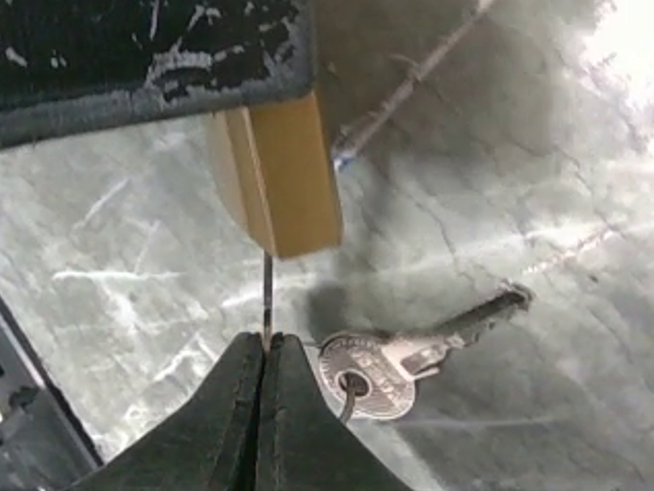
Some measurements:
What's the range from the camera to the spot at (619,285), in cm? 11.9 cm
Along the viewing direction, how far away is the spot at (570,403), in cm? 13.0 cm
Is the spot at (215,304) nearer to the camera than the spot at (533,19), or the other way round? the spot at (533,19)
Tell me how far it is between the spot at (533,19) and the spot at (619,285). Answer in cm. 4.0 cm
i need the depth for the spot at (504,304)
Answer in cm. 13.2 cm
Can you tell if the spot at (343,475) is closer to the camera than the spot at (601,293)? (Y/N) Y
